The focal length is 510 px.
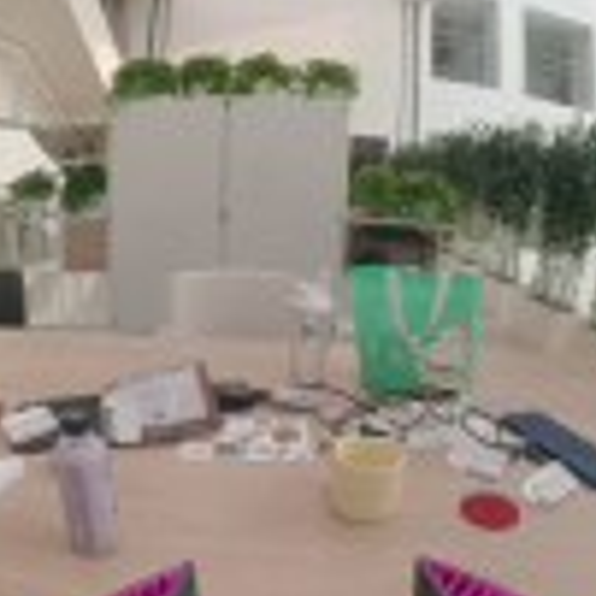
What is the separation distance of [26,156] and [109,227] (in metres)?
2.896

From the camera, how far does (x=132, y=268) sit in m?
3.375

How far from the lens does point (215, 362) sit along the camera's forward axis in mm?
1207

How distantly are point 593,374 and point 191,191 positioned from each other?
8.765 feet

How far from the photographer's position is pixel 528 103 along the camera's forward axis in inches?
264.90

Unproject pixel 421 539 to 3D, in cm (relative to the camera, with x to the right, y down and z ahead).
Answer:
(15.7, 30.1, 58.5)

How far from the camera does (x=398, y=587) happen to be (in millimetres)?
499

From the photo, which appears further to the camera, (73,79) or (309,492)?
(73,79)

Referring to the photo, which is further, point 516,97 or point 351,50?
point 351,50

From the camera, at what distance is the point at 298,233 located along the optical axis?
336.9 centimetres

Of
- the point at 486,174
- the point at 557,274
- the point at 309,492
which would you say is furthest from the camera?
the point at 486,174

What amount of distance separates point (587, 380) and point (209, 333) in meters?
1.074

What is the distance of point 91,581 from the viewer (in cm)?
47.4

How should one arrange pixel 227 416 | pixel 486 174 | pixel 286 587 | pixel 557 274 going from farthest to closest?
1. pixel 486 174
2. pixel 557 274
3. pixel 227 416
4. pixel 286 587

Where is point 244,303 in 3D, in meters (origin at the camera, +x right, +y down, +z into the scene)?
(-0.151, 0.014, 1.465)

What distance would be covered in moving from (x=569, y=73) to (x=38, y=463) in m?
7.905

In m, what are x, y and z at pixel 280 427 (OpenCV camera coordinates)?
(-0.032, 0.228, 0.893)

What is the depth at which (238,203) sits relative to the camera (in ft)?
10.865

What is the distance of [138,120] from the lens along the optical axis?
314.7cm

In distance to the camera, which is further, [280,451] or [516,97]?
[516,97]

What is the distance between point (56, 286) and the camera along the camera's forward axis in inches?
139.50

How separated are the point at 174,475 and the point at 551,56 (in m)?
7.897

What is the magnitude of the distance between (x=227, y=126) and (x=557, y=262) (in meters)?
2.650
